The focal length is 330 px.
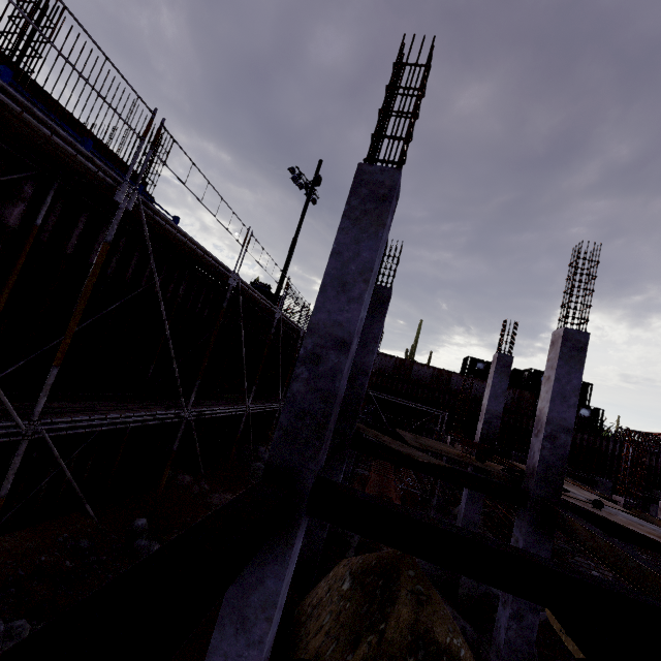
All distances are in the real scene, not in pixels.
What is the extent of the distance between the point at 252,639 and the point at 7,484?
4121 mm

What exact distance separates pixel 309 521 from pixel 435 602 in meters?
4.10

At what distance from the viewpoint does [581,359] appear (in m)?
8.15

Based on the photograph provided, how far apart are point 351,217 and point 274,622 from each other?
4.94 m

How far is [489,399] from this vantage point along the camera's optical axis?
509 inches

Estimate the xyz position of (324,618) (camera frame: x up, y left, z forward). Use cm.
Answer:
(-511, 10, 588)

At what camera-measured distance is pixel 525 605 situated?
291 inches

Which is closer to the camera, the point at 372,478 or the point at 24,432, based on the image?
the point at 24,432

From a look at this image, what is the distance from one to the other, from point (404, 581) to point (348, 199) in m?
5.78

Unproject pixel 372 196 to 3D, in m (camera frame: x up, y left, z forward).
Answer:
(1.78, -0.56, 4.41)

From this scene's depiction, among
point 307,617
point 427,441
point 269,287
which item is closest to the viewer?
point 307,617

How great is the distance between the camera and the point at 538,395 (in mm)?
34938

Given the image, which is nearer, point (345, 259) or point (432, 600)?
point (345, 259)

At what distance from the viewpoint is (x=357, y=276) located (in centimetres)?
422

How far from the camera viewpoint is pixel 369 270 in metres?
4.21

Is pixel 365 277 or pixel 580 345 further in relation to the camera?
pixel 580 345

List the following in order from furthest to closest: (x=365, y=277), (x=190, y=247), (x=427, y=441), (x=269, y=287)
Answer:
(x=269, y=287) → (x=427, y=441) → (x=190, y=247) → (x=365, y=277)

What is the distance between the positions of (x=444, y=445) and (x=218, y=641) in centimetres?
1109

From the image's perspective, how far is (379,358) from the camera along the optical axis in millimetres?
35812

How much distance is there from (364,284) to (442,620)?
4.97 m

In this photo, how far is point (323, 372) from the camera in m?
4.05

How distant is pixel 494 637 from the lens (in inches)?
306

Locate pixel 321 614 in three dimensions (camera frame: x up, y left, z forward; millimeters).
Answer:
(-5177, 160, 6035)
